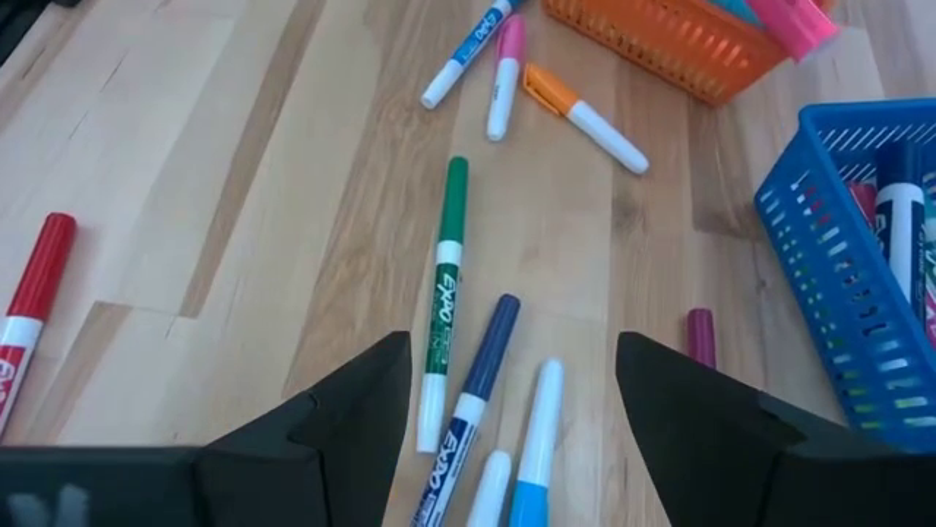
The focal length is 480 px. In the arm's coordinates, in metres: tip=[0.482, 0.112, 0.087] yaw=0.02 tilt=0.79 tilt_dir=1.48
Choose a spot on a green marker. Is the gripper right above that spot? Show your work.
Green marker: pixel (457, 185)
Spot straight below the gripper: (472, 404)
Error right in the picture ≈ -0.008 m
Error up in the picture ≈ 0.101 m
Picture right, in the arm's axes = (cos(yaw), sin(yaw)) = (cos(0.02), sin(0.02)) = (1.000, 0.020)
Picture up, in the arm's axes = (-sin(yaw), cos(yaw)) = (-0.020, 1.000)
Move = error right * picture right + error up * picture up = -0.008 * (1.000, 0.020) + 0.101 * (-0.020, 1.000) = (-0.010, 0.101) m
Target = tip + move = (0.482, 0.112) + (-0.010, 0.101) = (0.472, 0.213) m
Length of the move = sqrt((-0.010)^2 + 0.101^2) = 0.101 m
Lined up (within 0.02 m)? 0.101 >= 0.02, so no
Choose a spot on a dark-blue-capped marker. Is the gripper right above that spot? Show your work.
Dark-blue-capped marker: pixel (483, 375)
Spot straight below the gripper: (472, 404)
Error right in the picture ≈ 0.004 m
Error up in the picture ≈ 0.012 m
Picture right, in the arm's axes = (cos(yaw), sin(yaw)) = (cos(0.02), sin(0.02)) = (1.000, 0.020)
Picture up, in the arm's axes = (-sin(yaw), cos(yaw)) = (-0.020, 1.000)
Move = error right * picture right + error up * picture up = 0.004 * (1.000, 0.020) + 0.012 * (-0.020, 1.000) = (0.004, 0.012) m
Target = tip + move = (0.482, 0.112) + (0.004, 0.012) = (0.486, 0.124) m
Length of the move = sqrt(0.004^2 + 0.012^2) = 0.013 m
Lined up (within 0.02 m)? 0.013 < 0.02, so yes
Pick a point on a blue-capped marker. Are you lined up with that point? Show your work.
Blue-capped marker: pixel (489, 30)
Spot straight below the gripper: (472, 404)
Error right in the picture ≈ 0.008 m
Error up in the picture ≈ 0.208 m
Picture right, in the arm's axes = (cos(yaw), sin(yaw)) = (cos(0.02), sin(0.02)) = (1.000, 0.020)
Picture up, in the arm's axes = (-sin(yaw), cos(yaw)) = (-0.020, 1.000)
Move = error right * picture right + error up * picture up = 0.008 * (1.000, 0.020) + 0.208 * (-0.020, 1.000) = (0.004, 0.208) m
Target = tip + move = (0.482, 0.112) + (0.004, 0.208) = (0.486, 0.320) m
Length of the move = sqrt(0.004^2 + 0.208^2) = 0.208 m
Lined up (within 0.02 m)? 0.208 >= 0.02, so no
